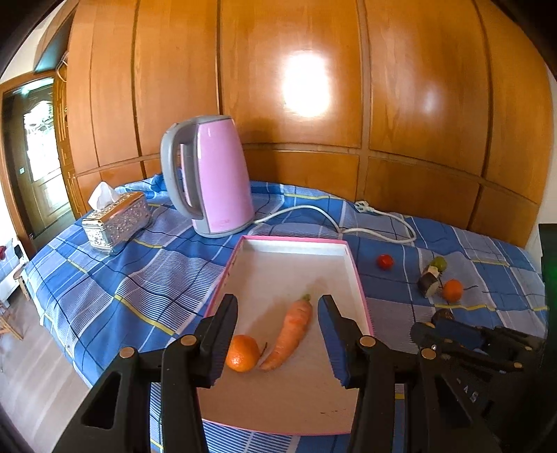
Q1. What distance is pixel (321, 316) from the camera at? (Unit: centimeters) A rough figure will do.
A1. 11cm

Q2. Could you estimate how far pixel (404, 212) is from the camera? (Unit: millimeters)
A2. 516mm

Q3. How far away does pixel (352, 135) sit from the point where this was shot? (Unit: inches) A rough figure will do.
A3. 18in

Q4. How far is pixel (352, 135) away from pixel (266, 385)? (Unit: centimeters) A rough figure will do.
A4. 53cm

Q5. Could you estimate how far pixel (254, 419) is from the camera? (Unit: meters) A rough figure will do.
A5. 0.15m

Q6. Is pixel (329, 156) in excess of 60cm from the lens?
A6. no

